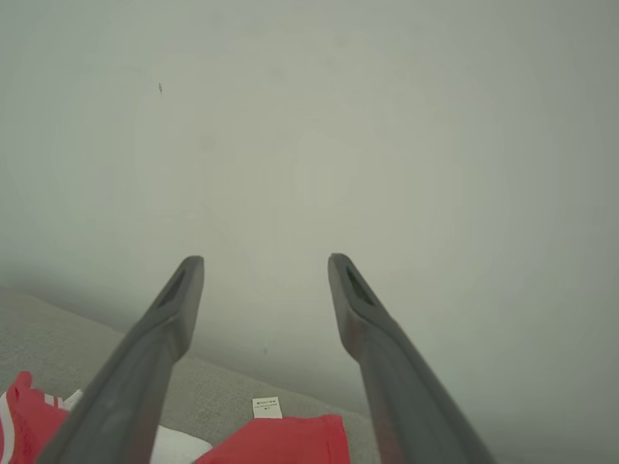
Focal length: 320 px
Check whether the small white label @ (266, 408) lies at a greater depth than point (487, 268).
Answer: no
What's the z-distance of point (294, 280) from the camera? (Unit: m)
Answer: 0.395
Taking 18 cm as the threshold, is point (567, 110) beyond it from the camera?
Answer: yes
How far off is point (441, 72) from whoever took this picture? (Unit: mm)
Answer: 289
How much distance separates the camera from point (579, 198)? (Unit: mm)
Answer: 301
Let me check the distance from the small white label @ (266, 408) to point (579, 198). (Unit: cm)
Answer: 33.8
